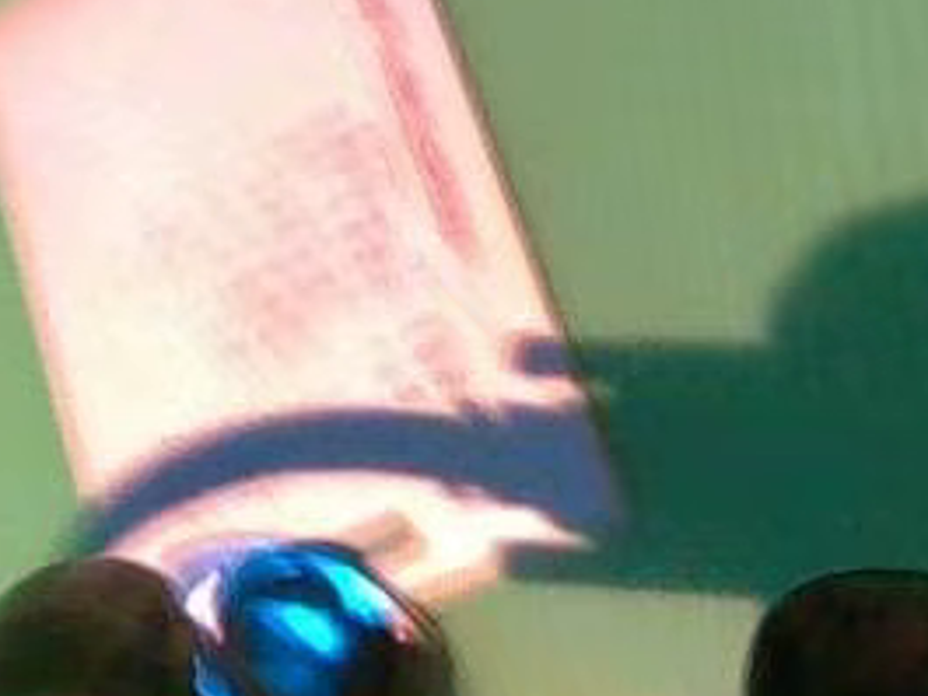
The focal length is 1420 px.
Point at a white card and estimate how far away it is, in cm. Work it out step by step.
Position in the image: (295, 323)
Edge pixels: (36, 331), (491, 159)
Apparent span = sqrt((491 - 36)^2 + (331 - 159)^2) = 486 px
Real span ≈ 5.0 cm
Distance = focal length * real span / apparent span = 1420 * 5.0 / 486 = 14.6 cm
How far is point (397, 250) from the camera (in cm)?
13.5
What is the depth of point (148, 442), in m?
0.14
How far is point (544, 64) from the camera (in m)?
0.13
